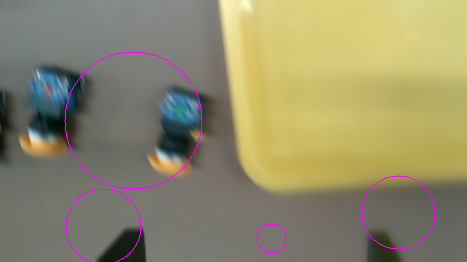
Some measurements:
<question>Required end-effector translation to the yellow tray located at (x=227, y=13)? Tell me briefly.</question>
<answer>Move the gripper 3.6 cm to the left, 11.6 cm up and 16.9 cm forward.</answer>
